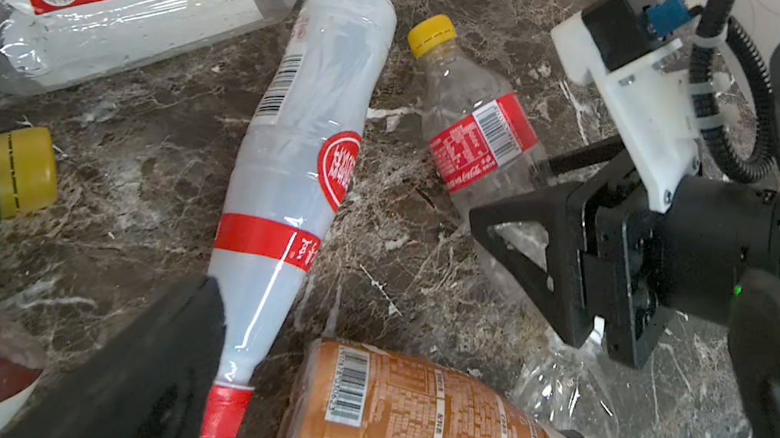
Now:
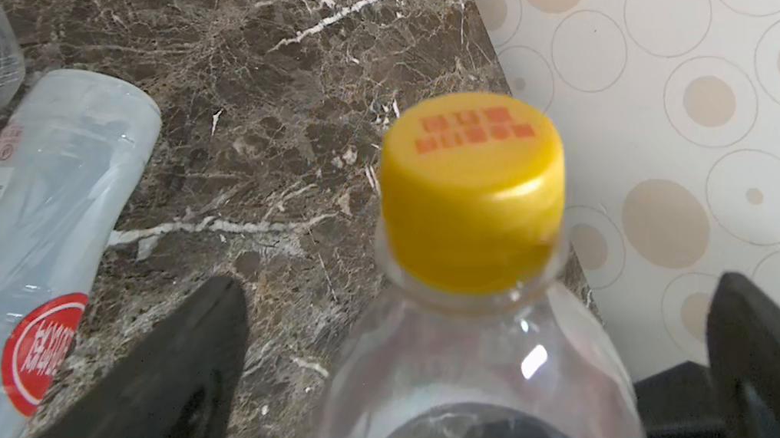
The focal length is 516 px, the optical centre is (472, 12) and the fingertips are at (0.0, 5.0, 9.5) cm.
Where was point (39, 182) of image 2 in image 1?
[325, 51]
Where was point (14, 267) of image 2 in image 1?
[318, 106]
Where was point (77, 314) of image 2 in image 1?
[355, 152]
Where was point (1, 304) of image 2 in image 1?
[313, 129]
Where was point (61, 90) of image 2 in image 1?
out of view
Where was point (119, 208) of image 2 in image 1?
[374, 79]
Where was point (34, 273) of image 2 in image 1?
[330, 112]
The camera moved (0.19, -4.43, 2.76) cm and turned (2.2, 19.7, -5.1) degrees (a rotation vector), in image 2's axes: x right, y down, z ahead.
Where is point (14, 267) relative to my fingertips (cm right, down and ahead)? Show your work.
In image 1: (318, 106)
Lens distortion: small
Without the rotation = (318, 106) rotated by (-2.2, -19.7, 5.1) degrees = (79, 121)
Shift in y = 121 − 267 = -146 px
Pixels from centre = 121 − 12 = 109 px
Depth = (focal length × move down − pixels from centre × move ahead) ÷ shift = (516 × (-4.43) − 109 × 2.76) ÷ (-146) = (-2285.88 − 300.84) ÷ (-146) = -2586.72 ÷ (-146) = 17.7 cm
Right of the camera ≈ -15.8 cm
Down from the camera ≈ 8.2 cm
From the fingertips = (right, down, depth) − fingertips = (-15.8, 8.2, 17.7) − (0.0, 5.0, 9.5) = (-15.8, 3.2, 8.2) cm
Between the fingers? no
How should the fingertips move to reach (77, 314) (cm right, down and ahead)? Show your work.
In image 1: (355, 152)
Lens distortion: small
Without the rotation = (355, 152) rotated by (-2.2, -19.7, 5.1) degrees = (125, 177)
Shift in y = 177 − 314 = -137 px
Pixels from centre = 177 − 12 = 165 px
Depth = (focal length × move down − pixels from centre × move ahead) ÷ shift = (516 × (-4.43) − 165 × 2.76) ÷ (-137) = (-2285.88 − 455.4) ÷ (-137) = -2741.28 ÷ (-137) = 20.0 cm
Right of the camera ≈ -15.3 cm
Down from the camera ≈ 11.0 cm
From the fingertips = (right, down, depth) − fingertips = (-15.3, 11.0, 20.0) − (0.0, 5.0, 9.5) = (-15.3, 6.0, 10.5) cm
Between the fingers? no
